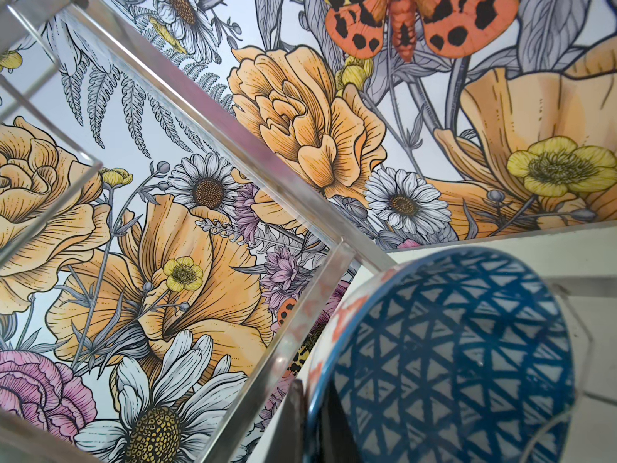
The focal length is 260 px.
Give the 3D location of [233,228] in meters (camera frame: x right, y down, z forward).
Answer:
(-0.140, -0.004, 0.488)

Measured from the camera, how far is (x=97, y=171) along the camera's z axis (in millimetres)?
431

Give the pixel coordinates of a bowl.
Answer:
(449, 360)

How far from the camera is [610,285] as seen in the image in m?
0.160

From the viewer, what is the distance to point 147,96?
18.55 inches

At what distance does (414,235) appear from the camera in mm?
396

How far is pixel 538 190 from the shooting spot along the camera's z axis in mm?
224

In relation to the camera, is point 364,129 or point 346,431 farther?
point 364,129

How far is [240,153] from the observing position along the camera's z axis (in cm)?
14.9

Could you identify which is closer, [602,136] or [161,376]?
[602,136]

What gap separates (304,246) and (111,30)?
420 mm

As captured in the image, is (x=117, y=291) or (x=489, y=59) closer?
(x=489, y=59)

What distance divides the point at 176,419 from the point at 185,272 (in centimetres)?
22.8

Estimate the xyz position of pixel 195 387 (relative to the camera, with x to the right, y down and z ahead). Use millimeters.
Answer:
(-193, 249, 432)

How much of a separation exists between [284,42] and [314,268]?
1.180ft

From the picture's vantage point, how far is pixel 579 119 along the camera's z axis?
0.560 feet

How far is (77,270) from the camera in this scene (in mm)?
406

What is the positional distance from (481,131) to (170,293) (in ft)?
1.553
